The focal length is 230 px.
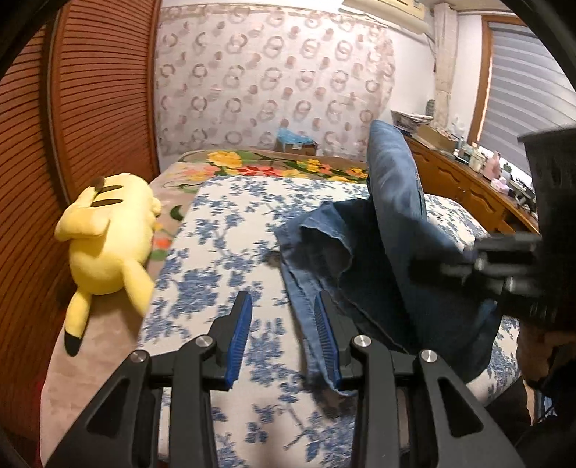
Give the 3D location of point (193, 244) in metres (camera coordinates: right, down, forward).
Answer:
(-0.122, 0.014, 0.275)

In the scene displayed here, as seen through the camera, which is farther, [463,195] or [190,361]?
[463,195]

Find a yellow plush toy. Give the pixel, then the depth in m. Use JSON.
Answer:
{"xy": [110, 234], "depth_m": 0.371}

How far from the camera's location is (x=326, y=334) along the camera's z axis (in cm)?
8.6

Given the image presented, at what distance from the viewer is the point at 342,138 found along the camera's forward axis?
2036mm

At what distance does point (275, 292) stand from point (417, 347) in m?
0.155

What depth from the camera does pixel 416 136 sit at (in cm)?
170.3

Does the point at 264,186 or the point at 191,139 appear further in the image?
the point at 191,139

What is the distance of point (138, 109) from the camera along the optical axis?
76.5 centimetres

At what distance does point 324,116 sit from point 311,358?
7.014 ft

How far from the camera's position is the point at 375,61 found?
156.2cm

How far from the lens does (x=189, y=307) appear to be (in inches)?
7.97

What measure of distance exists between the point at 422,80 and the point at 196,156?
2.350 meters

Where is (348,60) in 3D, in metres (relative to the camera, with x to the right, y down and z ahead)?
(0.563, -1.591, 1.568)

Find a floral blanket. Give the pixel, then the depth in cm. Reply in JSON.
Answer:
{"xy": [272, 166], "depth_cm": 124.6}

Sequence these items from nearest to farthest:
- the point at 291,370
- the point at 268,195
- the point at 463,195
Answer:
the point at 291,370 → the point at 268,195 → the point at 463,195

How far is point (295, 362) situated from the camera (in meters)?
0.172

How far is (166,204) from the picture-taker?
70.0 cm

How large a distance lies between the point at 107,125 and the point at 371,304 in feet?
3.127

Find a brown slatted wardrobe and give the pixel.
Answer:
[66,142]

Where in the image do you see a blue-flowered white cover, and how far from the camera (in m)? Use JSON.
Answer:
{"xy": [227, 231], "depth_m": 0.306}
